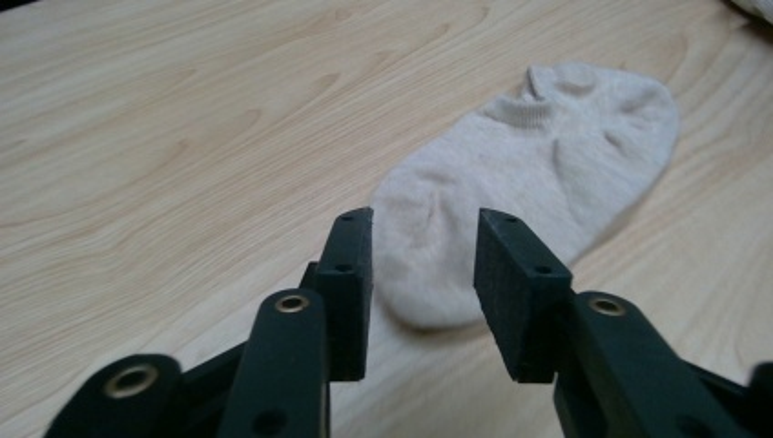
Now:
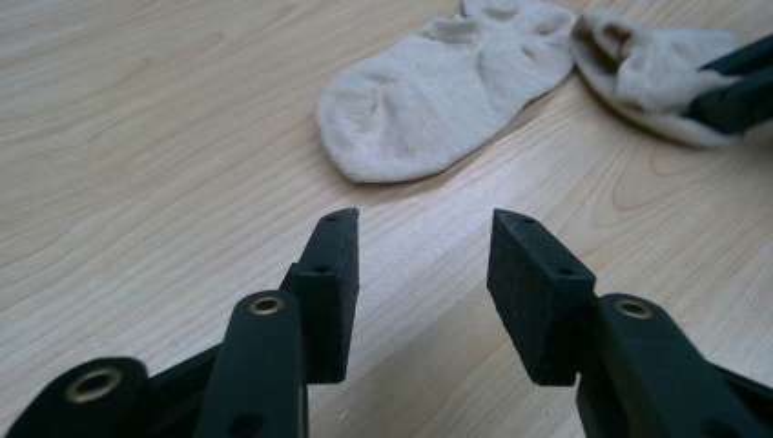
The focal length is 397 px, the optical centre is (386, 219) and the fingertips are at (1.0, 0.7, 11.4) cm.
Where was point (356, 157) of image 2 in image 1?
[410, 288]
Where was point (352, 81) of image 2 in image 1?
[405, 183]
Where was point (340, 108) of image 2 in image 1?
[391, 219]
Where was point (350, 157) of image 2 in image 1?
[404, 290]
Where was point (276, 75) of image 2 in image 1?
[318, 165]
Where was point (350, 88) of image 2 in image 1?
[403, 194]
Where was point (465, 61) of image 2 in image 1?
[537, 152]
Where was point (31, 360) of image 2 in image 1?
out of view
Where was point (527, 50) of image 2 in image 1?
[612, 137]
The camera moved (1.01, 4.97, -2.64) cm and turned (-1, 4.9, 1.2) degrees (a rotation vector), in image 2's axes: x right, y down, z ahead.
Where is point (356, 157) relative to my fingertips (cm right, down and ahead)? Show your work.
Match in image 1: (410, 288)
Lens distortion: small
Without the rotation = (410, 288) rotated by (1, -4.9, -1.2) degrees = (377, 281)
Shift in y = 281 − 157 = 124 px
Pixels from centre = 281 − 219 = 62 px
Depth = (focal length × move down − pixels from centre × move ahead) ÷ shift = (397 × 4.97 − 62 × (-2.64)) ÷ 124 = (1973.09 − (-163.68)) ÷ 124 = 2136.77 ÷ 124 = 17.2 cm
Right of the camera = (x − centre x) × depth ÷ focal length = (356 − 386) × 17.2 ÷ 397 = -1.3 cm
Down from the camera = (y − centre y) × depth ÷ focal length = (157 − 219) × 17.2 ÷ 397 = -2.7 cm
From the fingertips = (right, down, depth) − fingertips = (-1.3, -2.7, 17.2) − (1.0, 0.7, 11.4) = (-2.3, -3.4, 5.8) cm
Would the fingertips close on that exact spot? no
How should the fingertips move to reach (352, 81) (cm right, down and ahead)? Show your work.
Match in image 1: (405, 183)
Lens distortion: small
Without the rotation = (405, 183) rotated by (1, -4.9, -1.2) degrees = (370, 176)
Shift in y = 176 − 81 = 95 px
Pixels from centre = 176 − 219 = -43 px
Depth = (focal length × move down − pixels from centre × move ahead) ÷ shift = (397 × 4.97 − (-43) × (-2.64)) ÷ 95 = (1973.09 − 113.52) ÷ 95 = 1859.57 ÷ 95 = 19.6 cm
Right of the camera = (x − centre x) × depth ÷ focal length = (352 − 386) × 19.6 ÷ 397 = -1.7 cm
Down from the camera = (y − centre y) × depth ÷ focal length = (81 − 219) × 19.6 ÷ 397 = -6.8 cm
From the fingertips = (right, down, depth) − fingertips = (-1.7, -6.8, 19.6) − (1.0, 0.7, 11.4) = (-2.7, -7.5, 8.2) cm
Would the fingertips close on that exact spot? no
